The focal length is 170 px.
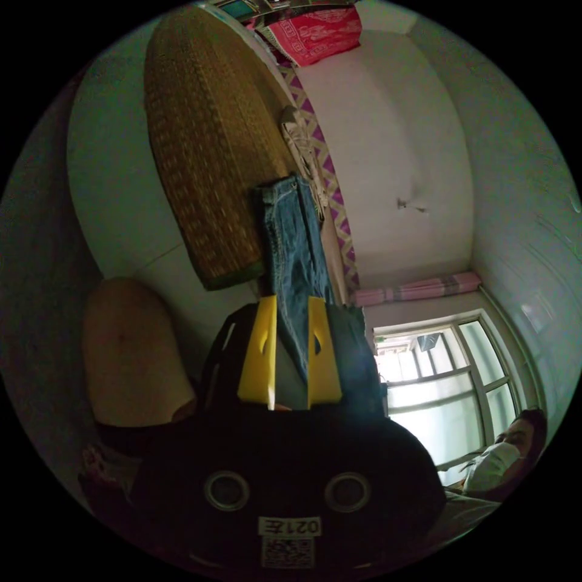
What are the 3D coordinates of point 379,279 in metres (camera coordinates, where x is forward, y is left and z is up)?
(2.369, -1.268, 0.250)

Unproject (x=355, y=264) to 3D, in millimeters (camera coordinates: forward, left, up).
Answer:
(2301, -854, 441)

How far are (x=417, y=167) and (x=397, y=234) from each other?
3.000 feet

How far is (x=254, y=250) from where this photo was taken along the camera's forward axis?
0.231 metres

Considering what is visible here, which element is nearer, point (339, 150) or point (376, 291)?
point (339, 150)

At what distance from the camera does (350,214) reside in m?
1.910

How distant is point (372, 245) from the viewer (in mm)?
2096

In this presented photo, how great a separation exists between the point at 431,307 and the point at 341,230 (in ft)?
5.320

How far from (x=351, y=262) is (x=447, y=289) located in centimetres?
147.8

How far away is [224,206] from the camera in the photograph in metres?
0.188

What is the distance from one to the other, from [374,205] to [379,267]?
2.894ft

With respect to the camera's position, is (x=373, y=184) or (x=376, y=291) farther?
(x=376, y=291)

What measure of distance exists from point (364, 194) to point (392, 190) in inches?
14.24

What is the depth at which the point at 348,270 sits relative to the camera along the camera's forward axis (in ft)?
7.779

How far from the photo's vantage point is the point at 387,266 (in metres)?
2.225

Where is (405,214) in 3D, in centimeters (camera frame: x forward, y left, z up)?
(173.1, -137.8, 101.8)

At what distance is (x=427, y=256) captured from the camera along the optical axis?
1.964m

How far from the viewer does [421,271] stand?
2124 mm

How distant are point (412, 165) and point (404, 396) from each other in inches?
101.88

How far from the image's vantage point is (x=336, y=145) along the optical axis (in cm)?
142.4

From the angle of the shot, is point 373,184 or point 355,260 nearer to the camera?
point 373,184
